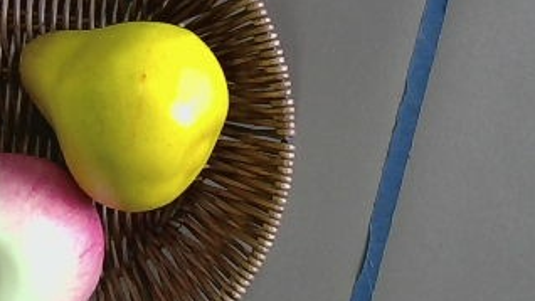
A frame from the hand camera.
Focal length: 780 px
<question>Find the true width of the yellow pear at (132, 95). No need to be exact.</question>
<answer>Best guess: 7 cm.</answer>
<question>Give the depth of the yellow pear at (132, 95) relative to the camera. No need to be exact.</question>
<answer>Around 28 cm.</answer>
